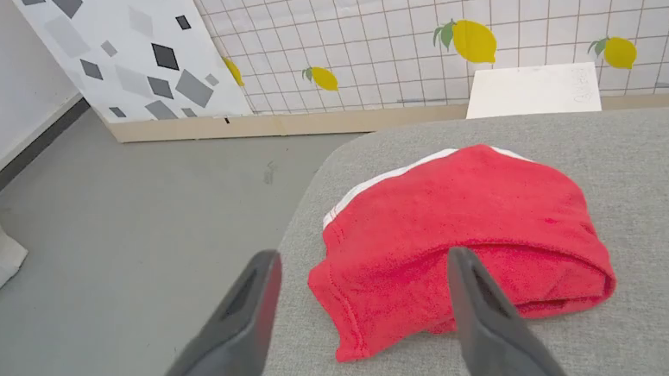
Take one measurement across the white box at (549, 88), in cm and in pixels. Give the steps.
Actual span ≈ 21.5 cm
Endpoints: (471, 93), (597, 86)
Apparent span = √((597 − 471)² + (93 − 86)²) = 126 px
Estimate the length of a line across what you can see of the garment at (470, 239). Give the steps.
Actual span ≈ 17.2 cm
Endpoints: (309, 275), (587, 214)
Apparent span = √((587 − 309)² + (275 − 214)²) = 285 px
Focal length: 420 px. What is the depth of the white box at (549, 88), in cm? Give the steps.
Distance from the camera = focal length × actual span ÷ apparent span = 420 × 21.5 ÷ 126 = 71.7 cm
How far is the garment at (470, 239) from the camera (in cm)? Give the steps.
Distance from the camera = focal length × actual span ÷ apparent span = 420 × 17.2 ÷ 285 = 25.3 cm
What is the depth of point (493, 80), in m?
0.820
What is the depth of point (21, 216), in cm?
128.9
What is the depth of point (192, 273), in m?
0.910
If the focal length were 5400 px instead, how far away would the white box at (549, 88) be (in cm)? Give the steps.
Distance from the camera = focal length × actual span ÷ apparent span = 5400 × 21.5 ÷ 126 = 921.4 cm
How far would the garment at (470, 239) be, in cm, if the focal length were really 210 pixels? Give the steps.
Distance from the camera = focal length × actual span ÷ apparent span = 210 × 17.2 ÷ 285 = 12.7 cm
